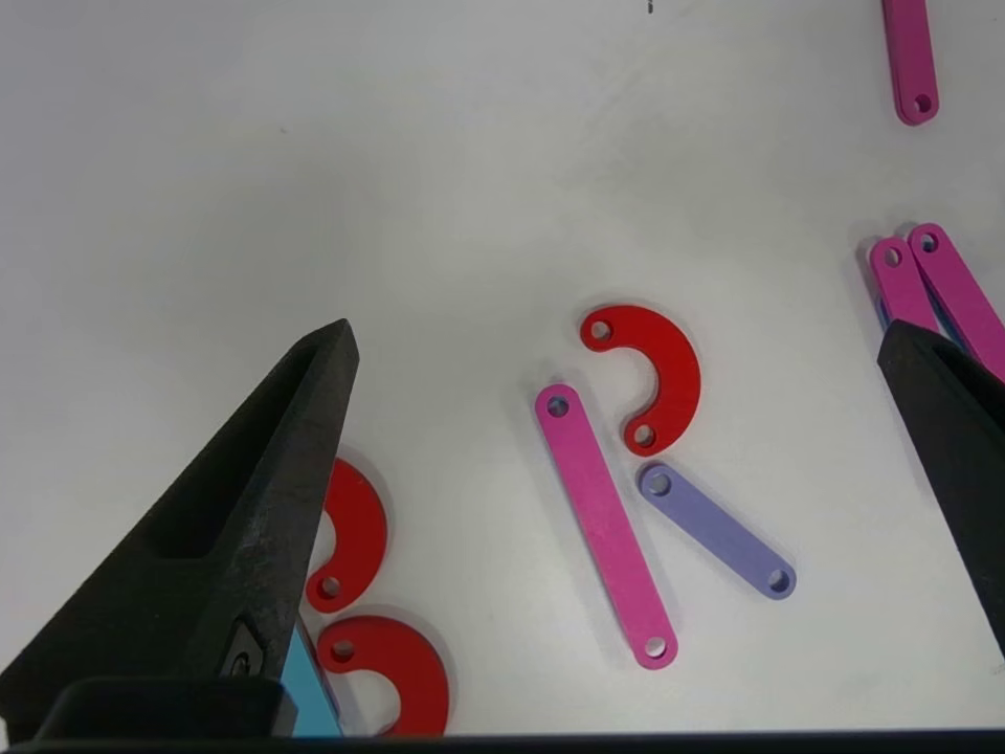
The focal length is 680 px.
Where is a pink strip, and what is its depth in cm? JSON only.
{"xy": [565, 427], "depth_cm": 29.2}
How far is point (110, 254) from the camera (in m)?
0.285
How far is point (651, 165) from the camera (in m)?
0.314
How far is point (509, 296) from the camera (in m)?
0.303
